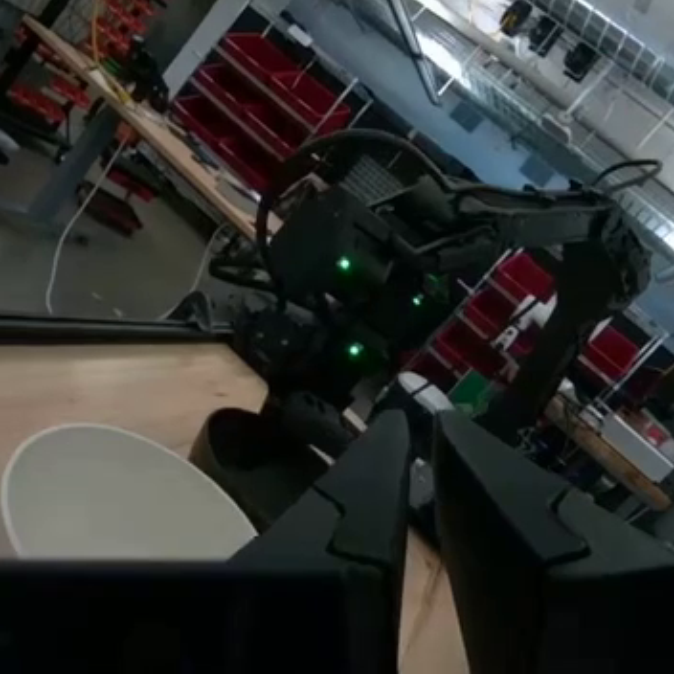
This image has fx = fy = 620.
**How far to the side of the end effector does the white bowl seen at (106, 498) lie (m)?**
0.154 left

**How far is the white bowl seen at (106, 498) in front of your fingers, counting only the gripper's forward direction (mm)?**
190

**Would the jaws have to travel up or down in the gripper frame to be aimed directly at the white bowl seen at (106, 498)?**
down

